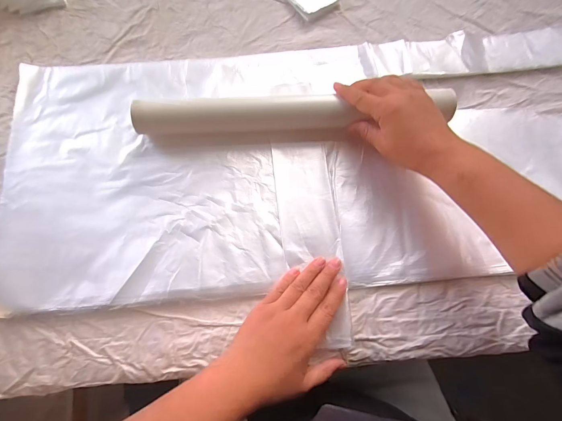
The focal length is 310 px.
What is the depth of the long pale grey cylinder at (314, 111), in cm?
35.6
